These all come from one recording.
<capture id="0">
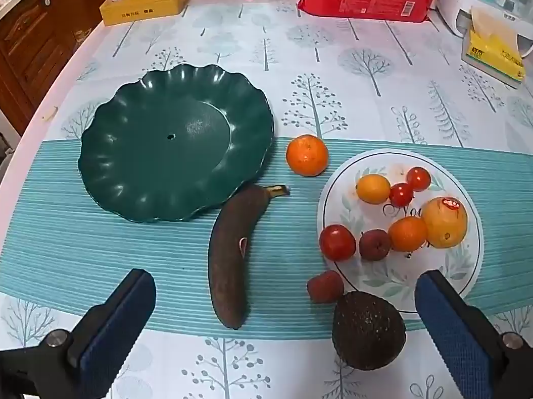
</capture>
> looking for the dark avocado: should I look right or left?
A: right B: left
A
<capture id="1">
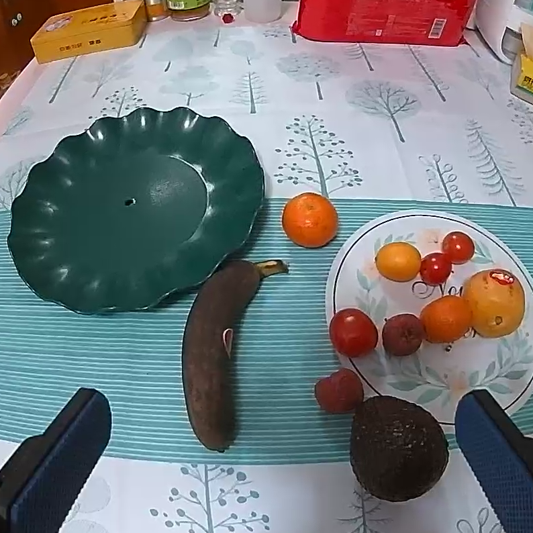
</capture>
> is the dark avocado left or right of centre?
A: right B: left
A
